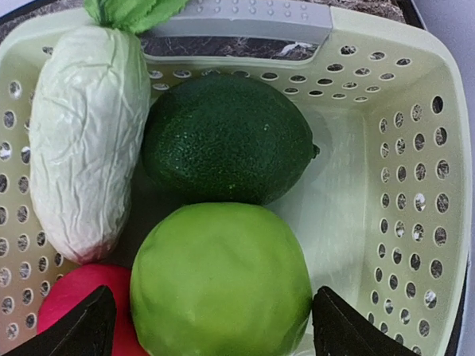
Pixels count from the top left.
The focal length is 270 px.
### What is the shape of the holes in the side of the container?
The holes are round.

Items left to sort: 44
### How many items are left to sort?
44 items

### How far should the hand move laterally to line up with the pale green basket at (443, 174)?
right: 10.2 cm

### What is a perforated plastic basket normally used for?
It is normally used for holding, carrying or storing items.

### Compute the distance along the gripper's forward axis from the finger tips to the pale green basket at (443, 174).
~1.9 cm

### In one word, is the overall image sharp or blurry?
Blurry

